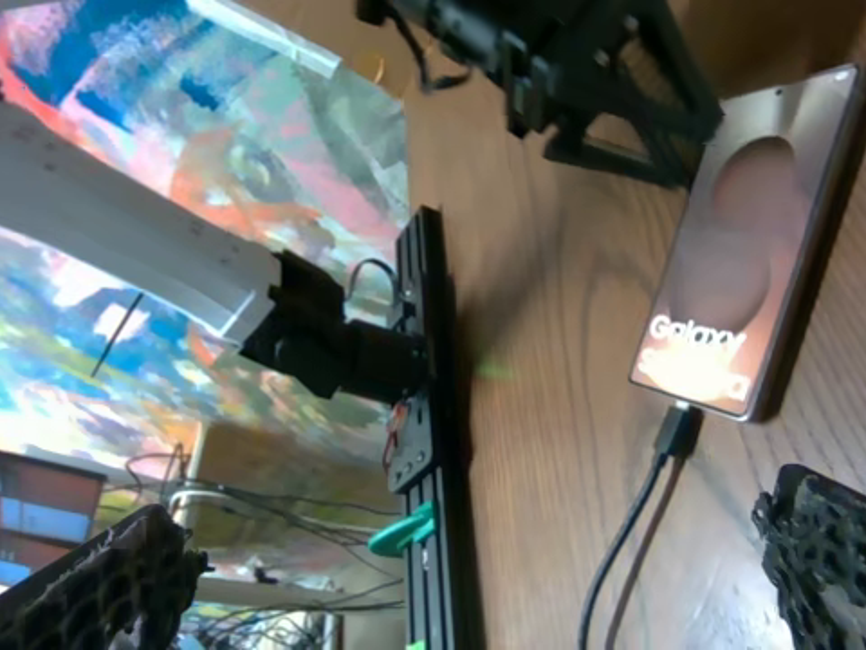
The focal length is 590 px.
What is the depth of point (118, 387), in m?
1.479
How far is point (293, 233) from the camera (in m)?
1.134
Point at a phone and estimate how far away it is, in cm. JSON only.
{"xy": [749, 237], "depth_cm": 27.4}
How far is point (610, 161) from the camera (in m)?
0.326
